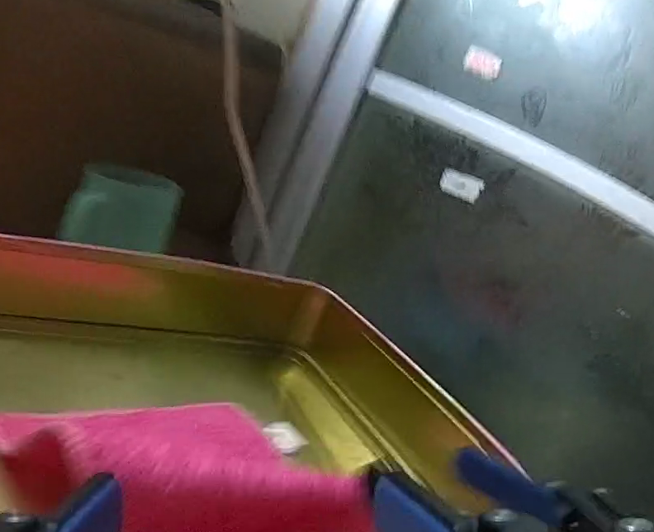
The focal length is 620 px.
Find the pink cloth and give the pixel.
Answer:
[219, 518]

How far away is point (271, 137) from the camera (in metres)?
0.63

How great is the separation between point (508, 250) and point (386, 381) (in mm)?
179

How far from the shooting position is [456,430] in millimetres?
360

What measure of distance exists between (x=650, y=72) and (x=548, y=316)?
225 mm

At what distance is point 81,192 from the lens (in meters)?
0.45

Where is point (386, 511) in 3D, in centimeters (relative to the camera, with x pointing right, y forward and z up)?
(1.5, 13.5, -5.7)

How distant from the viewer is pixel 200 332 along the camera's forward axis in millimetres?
462

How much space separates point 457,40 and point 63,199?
1.224 ft

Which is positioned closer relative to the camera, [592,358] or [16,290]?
[16,290]

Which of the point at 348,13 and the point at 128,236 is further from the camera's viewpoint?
the point at 348,13

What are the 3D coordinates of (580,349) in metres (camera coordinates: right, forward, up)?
(0.212, 0.478, -0.064)

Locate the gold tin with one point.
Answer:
[326,336]

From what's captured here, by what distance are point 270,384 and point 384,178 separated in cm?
23.5

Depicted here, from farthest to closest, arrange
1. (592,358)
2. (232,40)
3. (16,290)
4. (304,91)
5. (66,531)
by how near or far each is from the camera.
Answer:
(304,91) → (232,40) → (592,358) → (16,290) → (66,531)

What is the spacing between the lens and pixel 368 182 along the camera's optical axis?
0.59m

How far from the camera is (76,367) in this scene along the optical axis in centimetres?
36.7

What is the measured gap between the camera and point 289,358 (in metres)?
0.49

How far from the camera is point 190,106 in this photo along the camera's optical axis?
536 millimetres
